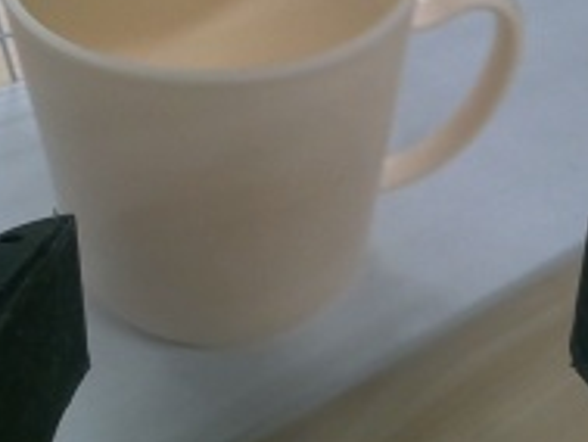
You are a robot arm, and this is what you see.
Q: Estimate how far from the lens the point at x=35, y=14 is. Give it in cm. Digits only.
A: 13.9
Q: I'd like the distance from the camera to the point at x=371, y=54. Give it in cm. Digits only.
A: 11.7
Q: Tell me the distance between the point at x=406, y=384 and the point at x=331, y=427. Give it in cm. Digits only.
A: 2.6
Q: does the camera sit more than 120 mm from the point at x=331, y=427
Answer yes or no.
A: yes
